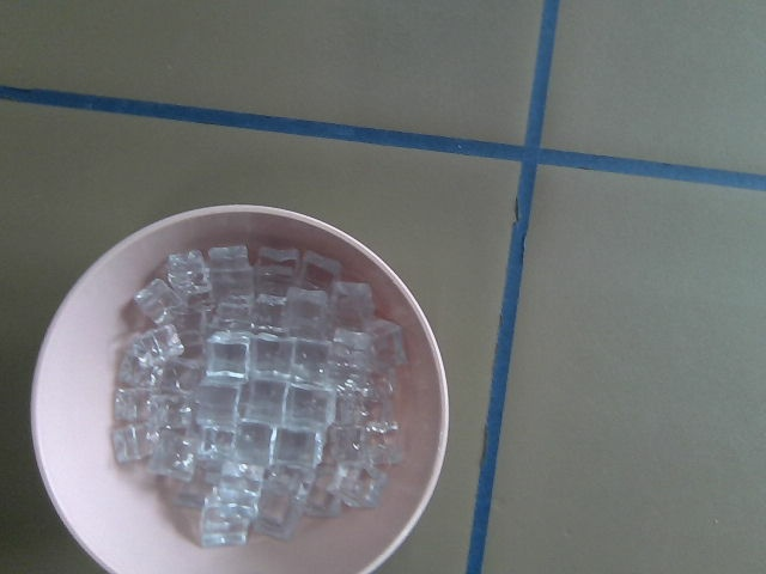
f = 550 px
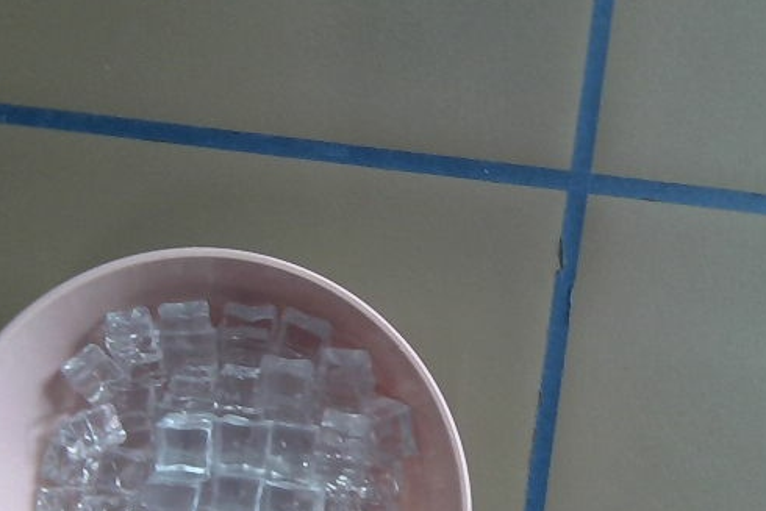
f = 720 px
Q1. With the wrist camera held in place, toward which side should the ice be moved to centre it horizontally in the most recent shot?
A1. Right.

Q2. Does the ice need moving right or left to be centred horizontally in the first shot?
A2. Right.

